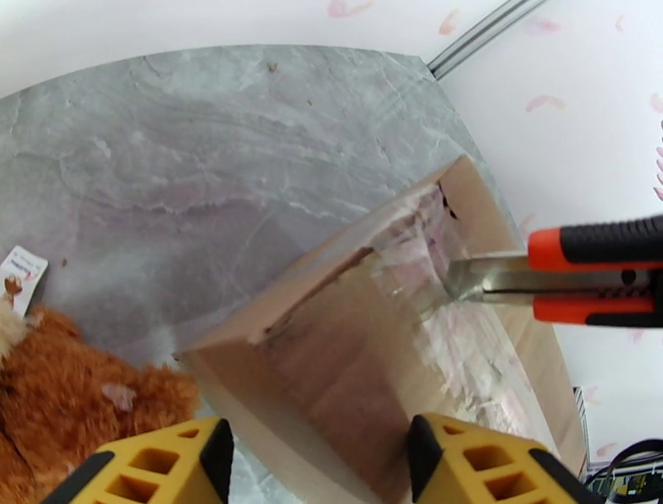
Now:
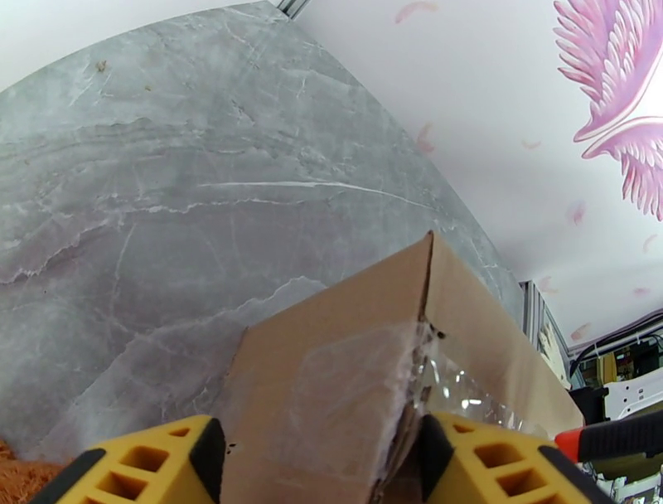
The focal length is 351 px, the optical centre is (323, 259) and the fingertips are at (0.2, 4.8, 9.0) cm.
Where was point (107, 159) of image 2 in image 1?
[263, 148]
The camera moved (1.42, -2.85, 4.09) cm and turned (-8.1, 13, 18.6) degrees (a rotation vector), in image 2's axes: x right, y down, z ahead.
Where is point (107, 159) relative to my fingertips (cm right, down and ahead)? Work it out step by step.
In image 1: (263, 148)
Lens distortion: too large to triangulate
Depth by eye: about 21.5 cm
Right of the camera: about -16.2 cm
Down from the camera: about -7.5 cm
Offset = (right, down, depth) - fingertips = (-16.2, -7.5, 21.5) - (0.2, 4.8, 9.0) = (-16.4, -12.3, 12.5) cm
Between the fingers? no
